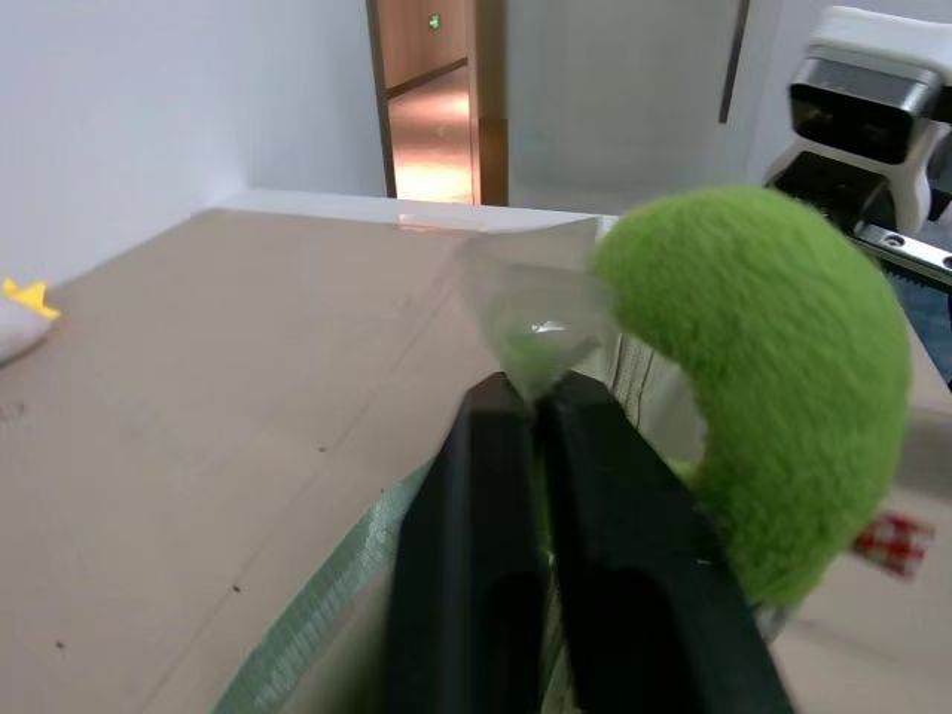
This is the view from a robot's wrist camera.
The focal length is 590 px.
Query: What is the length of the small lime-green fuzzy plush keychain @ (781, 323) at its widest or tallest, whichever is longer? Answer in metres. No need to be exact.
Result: 0.05
